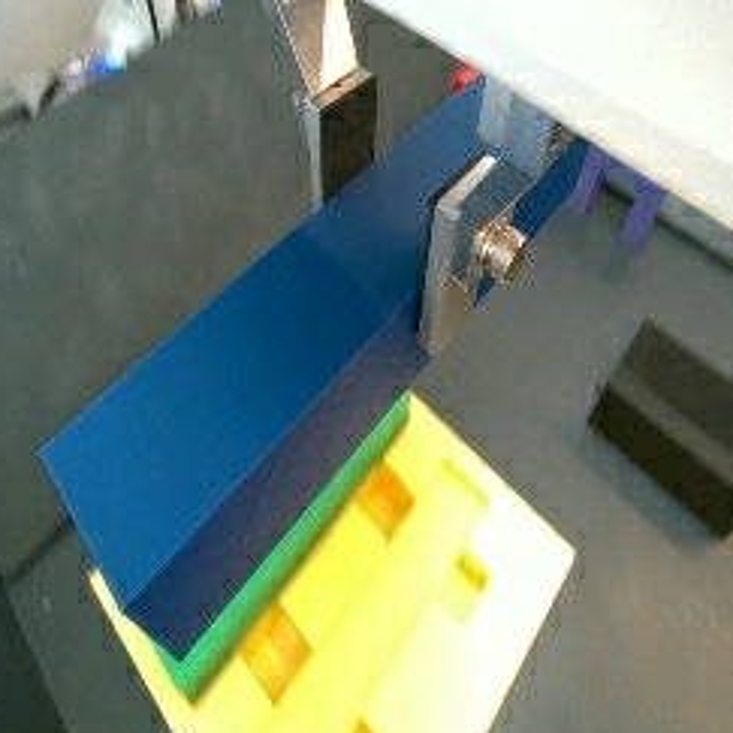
The z-distance from the camera to the spot at pixel x=592, y=640 is 34 cm.
Of the spot at pixel x=665, y=345 and the spot at pixel x=212, y=647, the shallower in depth is the spot at pixel x=212, y=647.
Comparing the spot at pixel x=297, y=167 and the spot at pixel x=544, y=674, the smaller distance from the camera belongs to the spot at pixel x=544, y=674.
Between the spot at pixel x=131, y=134 and the spot at pixel x=288, y=101, the one that lies farther from the camera is the spot at pixel x=288, y=101.
Straight-line distance, the spot at pixel x=288, y=101 to the spot at pixel x=297, y=167: 5 cm.
The spot at pixel x=131, y=134 and the spot at pixel x=665, y=345 are 47 cm apart.
The spot at pixel x=592, y=640 lies at a distance from the spot at pixel x=544, y=674 of about 4 cm.
